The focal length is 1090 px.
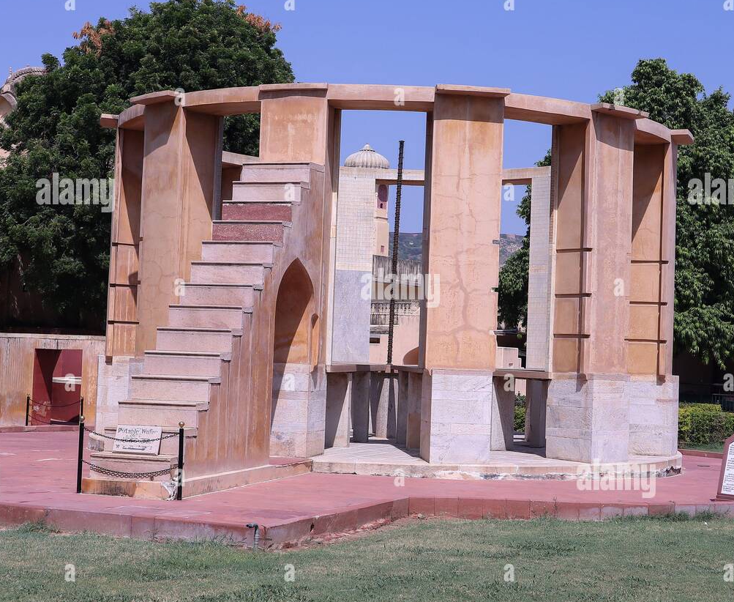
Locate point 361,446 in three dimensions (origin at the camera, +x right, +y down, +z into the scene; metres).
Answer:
(-0.08, 2.38, 17.86)

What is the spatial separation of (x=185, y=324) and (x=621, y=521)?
19.4ft

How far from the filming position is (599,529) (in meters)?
11.5

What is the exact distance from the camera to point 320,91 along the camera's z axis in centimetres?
1619

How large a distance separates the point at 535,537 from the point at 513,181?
10.7 m

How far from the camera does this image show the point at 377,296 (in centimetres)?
3561

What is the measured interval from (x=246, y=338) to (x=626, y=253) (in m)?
6.57

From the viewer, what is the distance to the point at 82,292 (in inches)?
1393

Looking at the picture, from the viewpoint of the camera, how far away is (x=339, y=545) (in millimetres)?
10578

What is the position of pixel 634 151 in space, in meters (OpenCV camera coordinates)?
(4.64, -2.59, 18.81)

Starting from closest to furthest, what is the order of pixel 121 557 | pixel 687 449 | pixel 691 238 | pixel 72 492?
pixel 121 557
pixel 72 492
pixel 687 449
pixel 691 238

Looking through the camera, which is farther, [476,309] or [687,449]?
[687,449]

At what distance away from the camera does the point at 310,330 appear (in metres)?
15.8

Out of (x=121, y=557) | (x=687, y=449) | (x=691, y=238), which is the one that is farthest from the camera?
(x=691, y=238)

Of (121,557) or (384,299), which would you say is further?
(384,299)

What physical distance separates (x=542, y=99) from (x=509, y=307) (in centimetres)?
1894

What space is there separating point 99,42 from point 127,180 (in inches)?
747

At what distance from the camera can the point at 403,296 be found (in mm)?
36740

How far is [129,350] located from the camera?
18682mm

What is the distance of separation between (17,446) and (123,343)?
2.41 metres

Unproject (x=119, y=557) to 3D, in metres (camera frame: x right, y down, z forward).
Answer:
(-2.06, 2.14, 9.12)

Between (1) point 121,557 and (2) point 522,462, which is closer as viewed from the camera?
(1) point 121,557

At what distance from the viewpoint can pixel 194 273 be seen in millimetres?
14438
